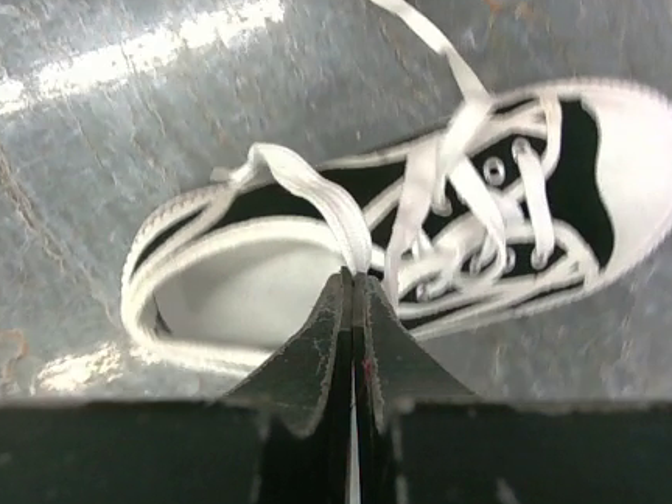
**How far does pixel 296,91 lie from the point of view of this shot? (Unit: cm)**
It's roughly 27.6 cm from the lens.

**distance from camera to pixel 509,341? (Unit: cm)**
Roughly 29.6 cm from the viewpoint.

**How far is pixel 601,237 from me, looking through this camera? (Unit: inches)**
Around 9.8 in.

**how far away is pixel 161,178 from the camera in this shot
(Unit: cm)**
The depth is 28.1 cm.

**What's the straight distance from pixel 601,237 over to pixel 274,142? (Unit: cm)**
The distance is about 14.9 cm.

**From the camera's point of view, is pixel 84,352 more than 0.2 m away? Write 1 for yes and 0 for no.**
1

